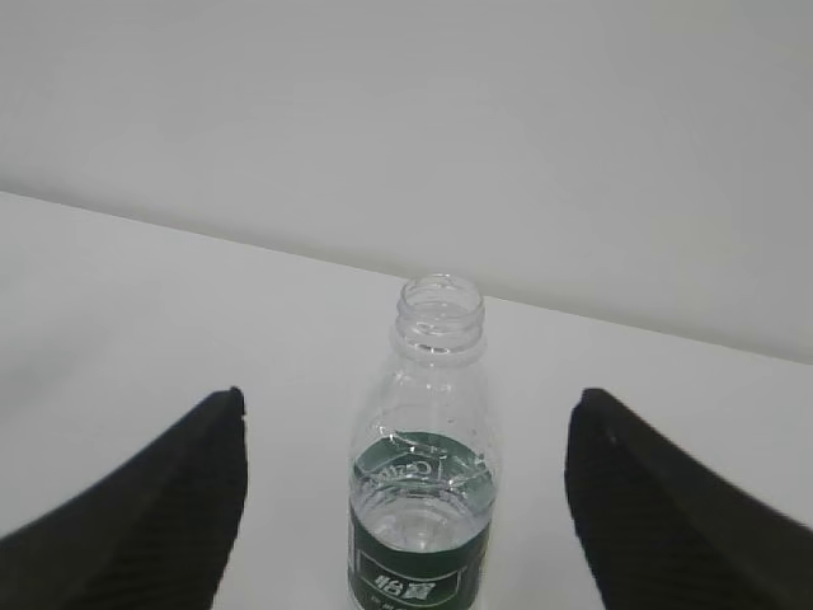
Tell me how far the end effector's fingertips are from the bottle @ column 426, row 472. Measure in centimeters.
Approximately 11.9 cm.
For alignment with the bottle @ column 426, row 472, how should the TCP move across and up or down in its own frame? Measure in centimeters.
0.9 cm to the right, 8.7 cm down.
